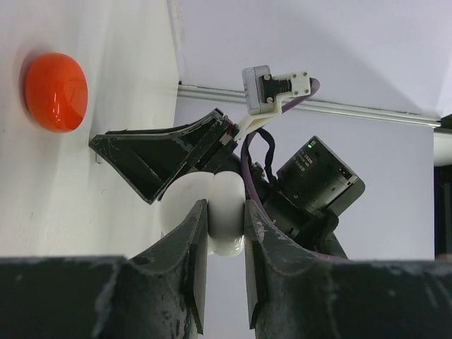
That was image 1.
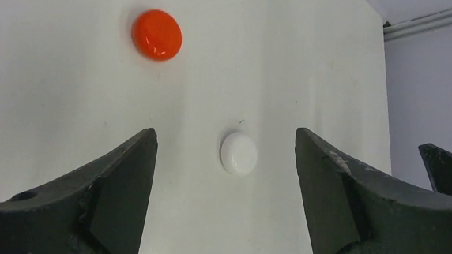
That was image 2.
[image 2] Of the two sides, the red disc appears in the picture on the left.
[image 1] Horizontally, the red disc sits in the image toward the left.
